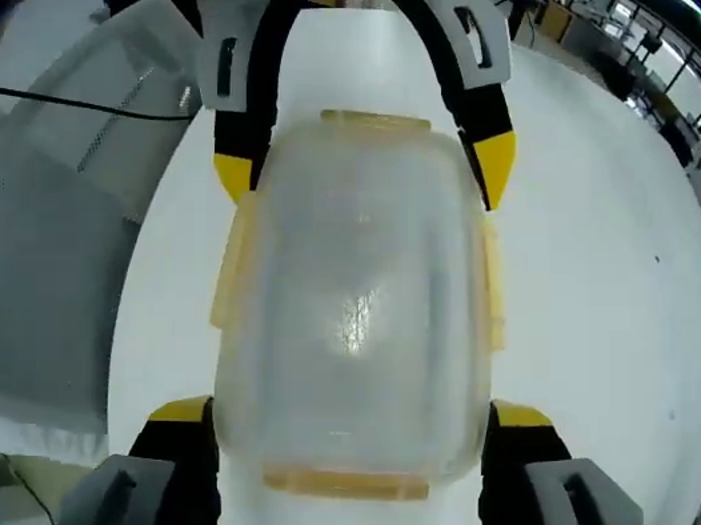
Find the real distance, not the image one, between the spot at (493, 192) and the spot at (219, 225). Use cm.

18.1

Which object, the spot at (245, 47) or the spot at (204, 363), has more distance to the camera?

spot at (204, 363)

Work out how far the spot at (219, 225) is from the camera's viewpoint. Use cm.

19.3

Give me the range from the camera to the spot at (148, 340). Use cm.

15.9

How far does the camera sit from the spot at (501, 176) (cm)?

10.8

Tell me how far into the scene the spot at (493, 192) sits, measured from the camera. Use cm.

11.5

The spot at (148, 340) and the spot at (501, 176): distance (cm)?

23.7

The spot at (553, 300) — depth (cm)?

18.0

